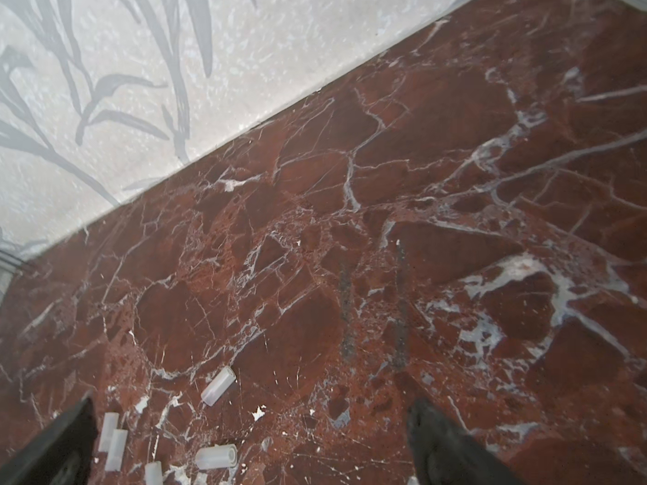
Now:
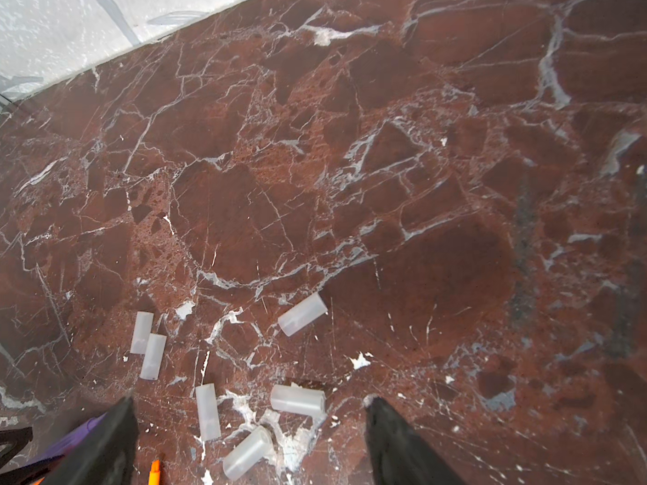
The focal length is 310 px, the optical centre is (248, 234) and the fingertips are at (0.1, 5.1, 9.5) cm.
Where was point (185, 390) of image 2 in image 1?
[140, 474]
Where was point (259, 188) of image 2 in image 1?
[193, 296]
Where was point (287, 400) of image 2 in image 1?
[206, 458]
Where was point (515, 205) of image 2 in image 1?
[339, 277]
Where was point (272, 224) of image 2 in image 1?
[201, 321]
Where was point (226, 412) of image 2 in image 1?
out of view
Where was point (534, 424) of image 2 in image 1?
[361, 431]
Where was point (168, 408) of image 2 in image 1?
out of view
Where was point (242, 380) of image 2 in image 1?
[181, 452]
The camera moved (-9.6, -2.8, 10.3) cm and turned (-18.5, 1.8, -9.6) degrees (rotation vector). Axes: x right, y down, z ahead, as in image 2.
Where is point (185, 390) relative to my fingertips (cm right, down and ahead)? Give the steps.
In image 1: (140, 474)
Lens distortion: small
Without the rotation = (140, 474) rotated by (18.5, -1.8, 9.6) degrees = (121, 327)
Shift in x = 121 − 185 = -64 px
Pixels from centre = 121 − 248 = -127 px
Depth = (focal length × move right − pixels from centre × move ahead) ÷ shift = (310 × (-9.6) − (-127) × 10.3) ÷ (-64) = (-2976 − (-1308.1)) ÷ (-64) = -1667.9 ÷ (-64) = 26.1 cm
Right of the camera ≈ -5.3 cm
Down from the camera ≈ 12.3 cm
From the fingertips = (right, down, depth) − fingertips = (-5.3, 12.3, 26.1) − (0.1, 5.1, 9.5) = (-5.4, 7.2, 16.6) cm
Would closing now pinch that exact spot? no
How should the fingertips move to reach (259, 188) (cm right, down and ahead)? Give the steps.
In image 1: (193, 296)
Lens distortion: small
Without the rotation = (193, 296) rotated by (18.5, -1.8, 9.6) degrees = (182, 185)
Shift in x = 182 − 259 = -77 px
Pixels from centre = 182 − 248 = -66 px
Depth = (focal length × move right − pixels from centre × move ahead) ÷ shift = (310 × (-9.6) − (-66) × 10.3) ÷ (-77) = (-2976 − (-679.8)) ÷ (-77) = -2296.2 ÷ (-77) = 29.8 cm
Right of the camera ≈ 1.1 cm
Down from the camera ≈ -4.1 cm
From the fingertips = (right, down, depth) − fingertips = (1.1, -4.1, 29.8) − (0.1, 5.1, 9.5) = (1.0, -9.2, 20.3) cm
Would closing now pinch that exact spot? no
